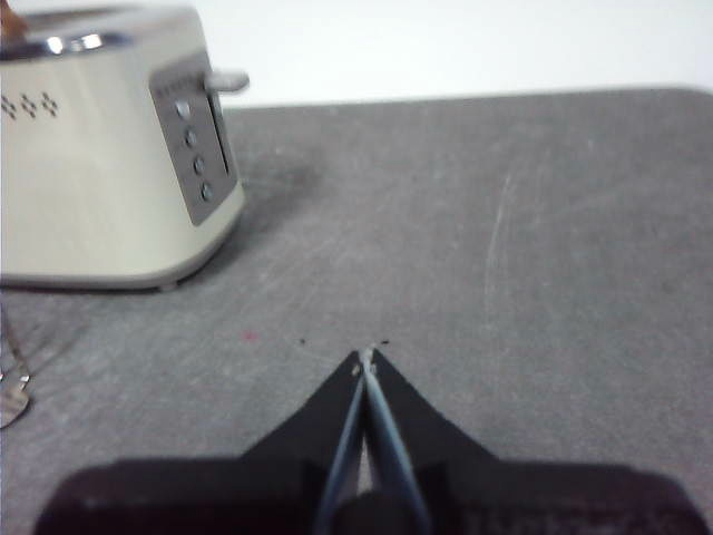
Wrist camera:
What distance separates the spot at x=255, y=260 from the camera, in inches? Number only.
16.1
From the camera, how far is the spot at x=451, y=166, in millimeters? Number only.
529
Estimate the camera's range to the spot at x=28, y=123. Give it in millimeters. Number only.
299
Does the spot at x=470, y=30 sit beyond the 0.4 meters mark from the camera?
Yes.
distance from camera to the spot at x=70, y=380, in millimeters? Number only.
310
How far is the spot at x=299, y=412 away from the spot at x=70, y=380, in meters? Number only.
0.278
